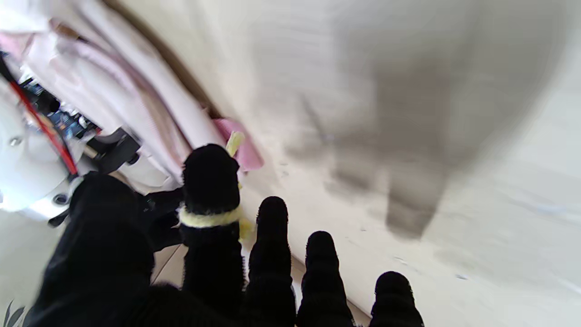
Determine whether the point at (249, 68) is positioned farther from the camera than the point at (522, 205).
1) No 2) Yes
2
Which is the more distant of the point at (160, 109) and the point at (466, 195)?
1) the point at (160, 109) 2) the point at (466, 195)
1
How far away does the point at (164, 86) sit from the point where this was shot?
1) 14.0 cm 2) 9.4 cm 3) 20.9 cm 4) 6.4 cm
3
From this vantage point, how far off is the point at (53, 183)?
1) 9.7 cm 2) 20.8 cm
2
